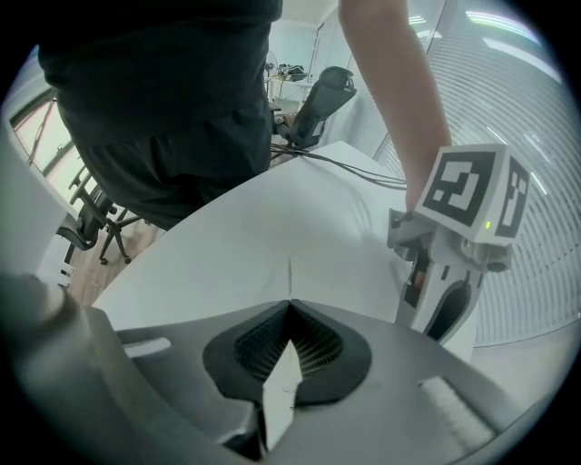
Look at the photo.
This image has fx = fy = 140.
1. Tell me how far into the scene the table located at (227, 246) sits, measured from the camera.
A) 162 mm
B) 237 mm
A
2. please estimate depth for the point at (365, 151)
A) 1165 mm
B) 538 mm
A
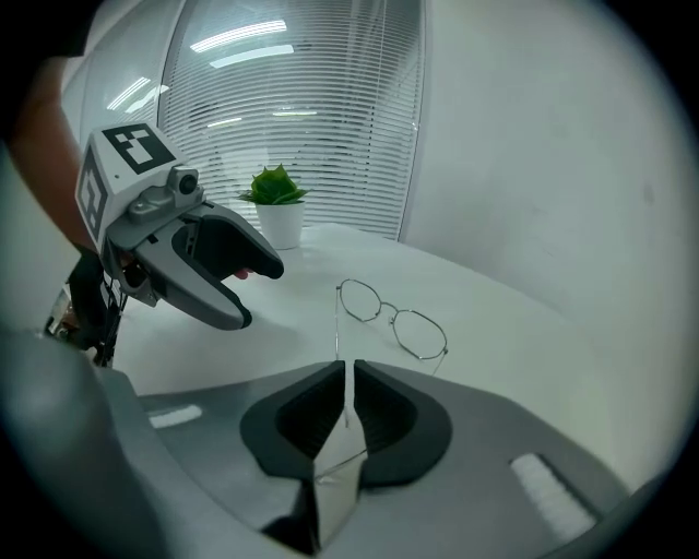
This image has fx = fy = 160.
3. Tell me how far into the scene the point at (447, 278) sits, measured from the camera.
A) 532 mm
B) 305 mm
B
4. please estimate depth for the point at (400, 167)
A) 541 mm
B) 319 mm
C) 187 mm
A
